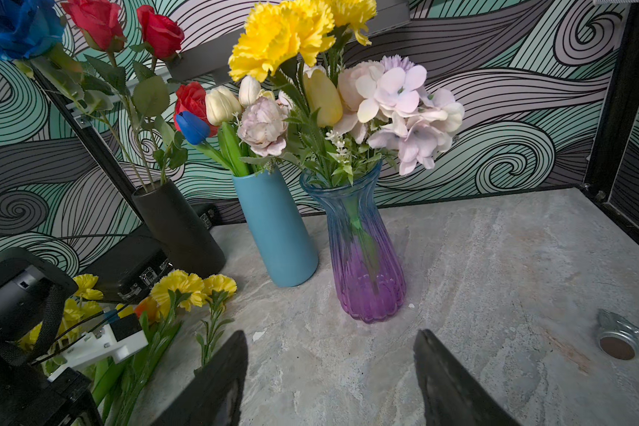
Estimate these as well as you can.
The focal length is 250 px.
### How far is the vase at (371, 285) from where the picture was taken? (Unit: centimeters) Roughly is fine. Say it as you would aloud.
thirty-three centimetres

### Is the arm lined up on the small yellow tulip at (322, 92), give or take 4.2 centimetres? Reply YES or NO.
NO

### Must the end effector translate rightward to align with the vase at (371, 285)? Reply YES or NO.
YES

